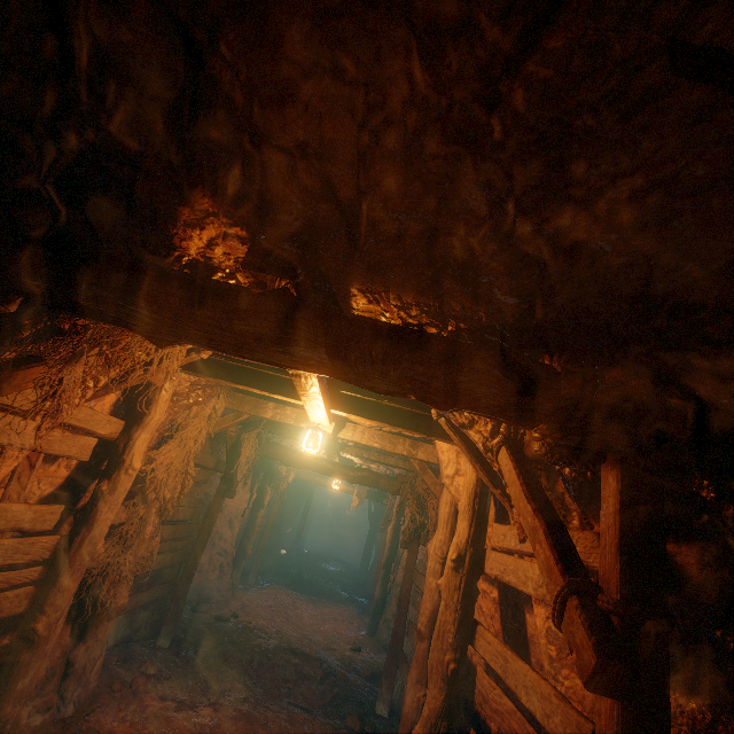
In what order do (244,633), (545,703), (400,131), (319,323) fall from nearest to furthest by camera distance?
(400,131), (319,323), (545,703), (244,633)

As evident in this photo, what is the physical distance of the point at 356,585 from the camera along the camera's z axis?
16.8 m

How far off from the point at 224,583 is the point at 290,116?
11588 millimetres

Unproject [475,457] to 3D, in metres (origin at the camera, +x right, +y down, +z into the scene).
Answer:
(1.10, 0.92, 3.73)

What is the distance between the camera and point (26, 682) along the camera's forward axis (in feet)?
11.8

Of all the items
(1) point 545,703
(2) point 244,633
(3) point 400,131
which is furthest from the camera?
(2) point 244,633

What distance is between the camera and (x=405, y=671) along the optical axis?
5.96m

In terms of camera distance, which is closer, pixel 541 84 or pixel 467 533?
pixel 541 84

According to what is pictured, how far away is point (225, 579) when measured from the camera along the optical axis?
1010 cm

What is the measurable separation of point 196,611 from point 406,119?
35.7 feet

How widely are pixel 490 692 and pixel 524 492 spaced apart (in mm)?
2047

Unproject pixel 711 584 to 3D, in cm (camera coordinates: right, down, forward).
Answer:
(144, 91, 153)

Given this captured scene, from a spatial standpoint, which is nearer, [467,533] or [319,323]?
[319,323]

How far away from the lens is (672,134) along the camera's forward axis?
1258 millimetres

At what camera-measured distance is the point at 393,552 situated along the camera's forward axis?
10695 mm

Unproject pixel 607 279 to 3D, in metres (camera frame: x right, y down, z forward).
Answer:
(1.28, -0.47, 1.95)

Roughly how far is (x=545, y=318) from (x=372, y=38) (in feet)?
5.65

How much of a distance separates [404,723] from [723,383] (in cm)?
505

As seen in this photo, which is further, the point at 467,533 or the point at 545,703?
the point at 467,533

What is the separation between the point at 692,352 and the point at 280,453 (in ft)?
24.7

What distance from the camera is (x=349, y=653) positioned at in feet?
28.5

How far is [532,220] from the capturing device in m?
1.73

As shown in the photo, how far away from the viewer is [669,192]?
144 centimetres
